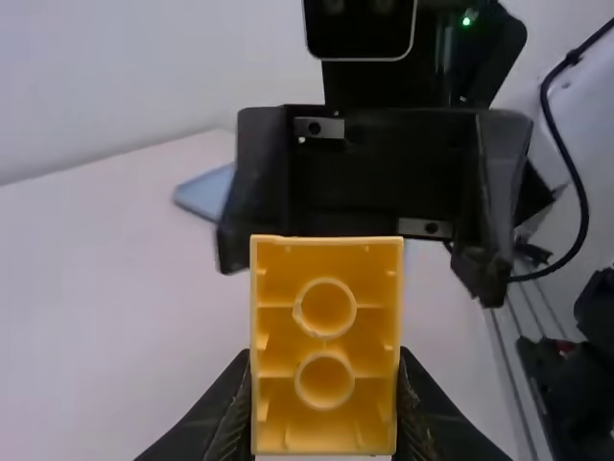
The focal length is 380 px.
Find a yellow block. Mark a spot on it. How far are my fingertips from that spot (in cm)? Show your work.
Where the fingertips would meet: at (317, 370), depth ≈ 9.5 cm
Yellow block: at (327, 297), depth ≈ 8.5 cm
Forward = object depth − fingertip depth = 8.5 − 9.5 = -1.0 cm
Right of the fingertips ≈ 0.2 cm
Down from the fingertips ≈ -2.0 cm
Straight-line distance = √(forward² + right² + down²) = √((-1.0)² + 0.2² + (-2.0)²) = 2.2 cm
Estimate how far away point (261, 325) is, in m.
0.084
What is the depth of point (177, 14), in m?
0.661
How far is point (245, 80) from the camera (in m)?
0.927
